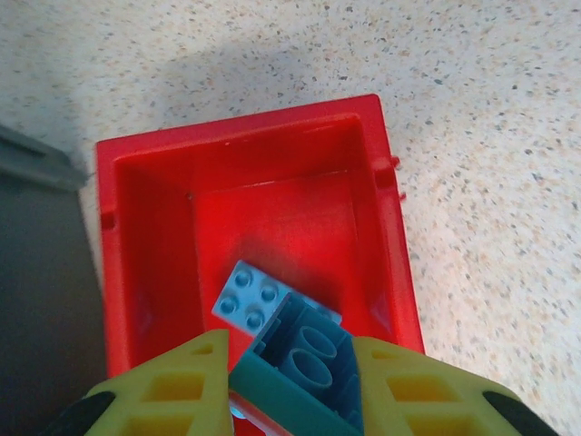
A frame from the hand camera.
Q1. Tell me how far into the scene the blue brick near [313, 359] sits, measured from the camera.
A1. Seen from the camera, the blue brick near [313, 359] lies at a depth of 8.4 centimeters.

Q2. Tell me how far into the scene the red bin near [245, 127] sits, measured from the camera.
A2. Seen from the camera, the red bin near [245, 127] lies at a depth of 14.2 centimeters.

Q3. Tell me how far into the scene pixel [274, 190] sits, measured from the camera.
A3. Seen from the camera, pixel [274, 190] lies at a depth of 21.5 centimeters.

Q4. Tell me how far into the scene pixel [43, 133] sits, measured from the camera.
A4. Seen from the camera, pixel [43, 133] lies at a depth of 23.9 centimeters.

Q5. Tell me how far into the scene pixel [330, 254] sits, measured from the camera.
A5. Seen from the camera, pixel [330, 254] lies at a depth of 20.8 centimeters.

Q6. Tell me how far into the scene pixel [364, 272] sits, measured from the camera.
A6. Seen from the camera, pixel [364, 272] lies at a depth of 20.1 centimeters.

